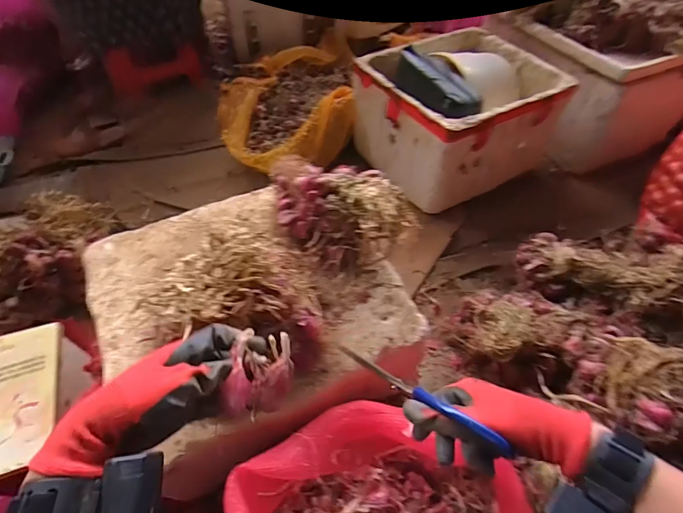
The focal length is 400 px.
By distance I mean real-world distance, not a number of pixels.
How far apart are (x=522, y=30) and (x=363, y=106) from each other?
0.58 m

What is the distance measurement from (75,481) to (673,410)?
87.8cm

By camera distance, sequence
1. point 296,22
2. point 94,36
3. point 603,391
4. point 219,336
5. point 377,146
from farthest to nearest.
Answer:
point 296,22, point 94,36, point 377,146, point 603,391, point 219,336

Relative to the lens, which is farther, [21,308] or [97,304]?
[21,308]

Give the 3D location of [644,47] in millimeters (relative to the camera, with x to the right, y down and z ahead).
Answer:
(843, -580, 1073)

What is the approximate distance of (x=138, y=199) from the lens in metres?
1.16

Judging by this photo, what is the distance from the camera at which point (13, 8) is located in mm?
1513

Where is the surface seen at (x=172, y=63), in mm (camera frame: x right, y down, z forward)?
(-589, -675, 1411)

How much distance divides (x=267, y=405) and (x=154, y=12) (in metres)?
1.40

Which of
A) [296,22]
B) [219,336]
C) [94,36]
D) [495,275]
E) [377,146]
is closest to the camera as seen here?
[219,336]

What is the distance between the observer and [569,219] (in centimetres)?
124.1

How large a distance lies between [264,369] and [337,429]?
197 millimetres

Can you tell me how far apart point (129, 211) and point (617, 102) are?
140.2 centimetres

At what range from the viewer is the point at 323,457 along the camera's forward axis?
489mm

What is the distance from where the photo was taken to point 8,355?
689 millimetres

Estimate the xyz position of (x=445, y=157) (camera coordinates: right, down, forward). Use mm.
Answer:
(255, -242, 962)

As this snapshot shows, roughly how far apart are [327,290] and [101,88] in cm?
154.6

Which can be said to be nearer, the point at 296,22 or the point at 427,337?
the point at 427,337

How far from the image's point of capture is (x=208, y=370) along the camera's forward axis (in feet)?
1.10

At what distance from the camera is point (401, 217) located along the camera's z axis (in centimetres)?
59.2

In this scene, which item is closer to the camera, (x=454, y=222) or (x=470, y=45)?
(x=454, y=222)

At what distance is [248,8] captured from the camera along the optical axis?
154.4 cm

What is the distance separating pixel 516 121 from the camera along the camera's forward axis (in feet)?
3.43
